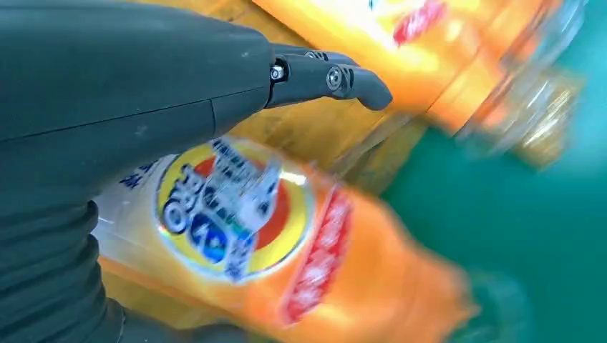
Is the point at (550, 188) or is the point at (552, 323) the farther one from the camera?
The point at (550, 188)
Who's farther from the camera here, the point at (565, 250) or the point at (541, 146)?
The point at (541, 146)
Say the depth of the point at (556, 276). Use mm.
209mm
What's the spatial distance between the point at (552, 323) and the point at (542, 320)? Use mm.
6mm
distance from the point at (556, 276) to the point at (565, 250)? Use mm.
22mm
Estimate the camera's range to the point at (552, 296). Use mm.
204mm
